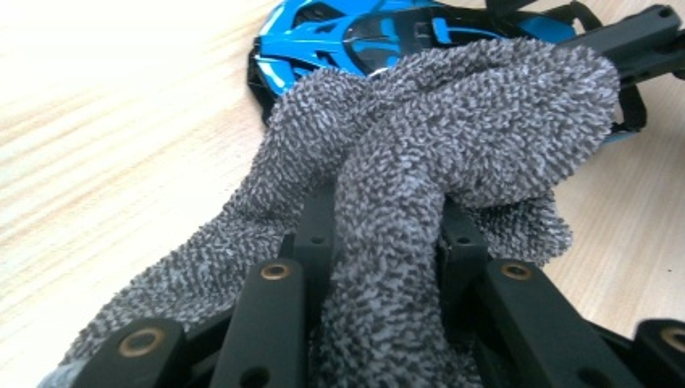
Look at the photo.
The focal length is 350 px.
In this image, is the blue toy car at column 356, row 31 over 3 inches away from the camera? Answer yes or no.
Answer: yes
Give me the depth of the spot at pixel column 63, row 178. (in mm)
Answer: 103 millimeters
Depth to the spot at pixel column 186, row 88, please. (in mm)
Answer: 125 millimeters
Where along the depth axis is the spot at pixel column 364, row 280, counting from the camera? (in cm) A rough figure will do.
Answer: 6 centimeters
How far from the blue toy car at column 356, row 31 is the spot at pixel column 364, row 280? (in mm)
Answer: 98 millimeters
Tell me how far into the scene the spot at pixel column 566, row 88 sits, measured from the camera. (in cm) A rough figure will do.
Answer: 8 centimeters
